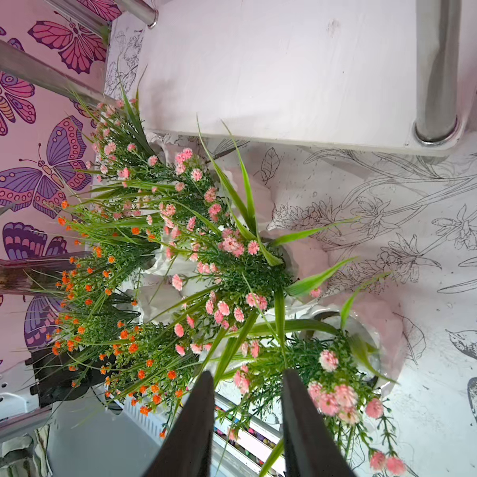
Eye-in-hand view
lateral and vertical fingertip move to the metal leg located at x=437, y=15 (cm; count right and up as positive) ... (+8.0, +11.4)
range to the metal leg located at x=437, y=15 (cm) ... 11.3
